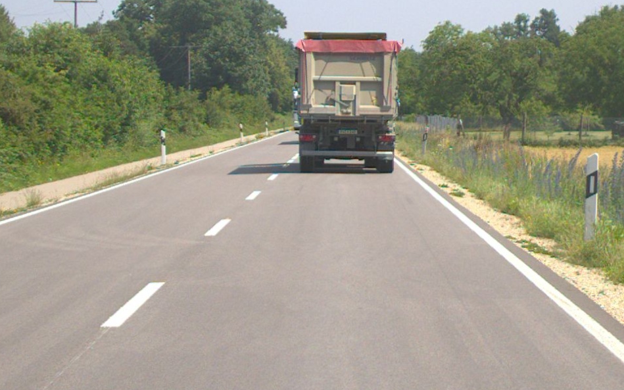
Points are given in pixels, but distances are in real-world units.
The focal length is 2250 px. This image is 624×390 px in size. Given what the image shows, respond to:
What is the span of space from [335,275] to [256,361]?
7172 mm

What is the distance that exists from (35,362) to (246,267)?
825cm

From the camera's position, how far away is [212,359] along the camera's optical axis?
1394 centimetres

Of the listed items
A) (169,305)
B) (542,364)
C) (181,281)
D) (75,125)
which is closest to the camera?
(542,364)

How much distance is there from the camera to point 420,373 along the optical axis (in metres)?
13.3

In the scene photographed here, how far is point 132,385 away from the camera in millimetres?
12621

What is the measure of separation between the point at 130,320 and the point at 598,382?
4.65 m

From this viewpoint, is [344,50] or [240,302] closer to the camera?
[240,302]

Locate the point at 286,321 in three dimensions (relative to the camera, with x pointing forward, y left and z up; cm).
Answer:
(1649, 18, -91)

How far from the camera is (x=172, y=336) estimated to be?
50.4 feet

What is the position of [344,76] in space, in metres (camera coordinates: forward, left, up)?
(56.47, -0.82, 2.95)

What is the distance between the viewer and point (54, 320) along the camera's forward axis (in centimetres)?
1689

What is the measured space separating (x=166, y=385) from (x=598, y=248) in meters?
11.9

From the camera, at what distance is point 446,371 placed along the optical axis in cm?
1343

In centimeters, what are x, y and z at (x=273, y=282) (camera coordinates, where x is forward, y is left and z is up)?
(2018, 35, -78)

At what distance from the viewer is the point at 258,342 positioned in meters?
14.9

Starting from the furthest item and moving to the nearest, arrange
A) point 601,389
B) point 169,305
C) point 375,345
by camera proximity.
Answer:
point 169,305, point 375,345, point 601,389

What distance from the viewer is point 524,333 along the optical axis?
15.6 meters

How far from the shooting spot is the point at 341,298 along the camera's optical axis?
1845 centimetres

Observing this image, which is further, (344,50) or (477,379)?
(344,50)

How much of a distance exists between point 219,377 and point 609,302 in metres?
6.24

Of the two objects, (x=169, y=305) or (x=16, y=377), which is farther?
(x=169, y=305)

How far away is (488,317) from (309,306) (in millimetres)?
1628
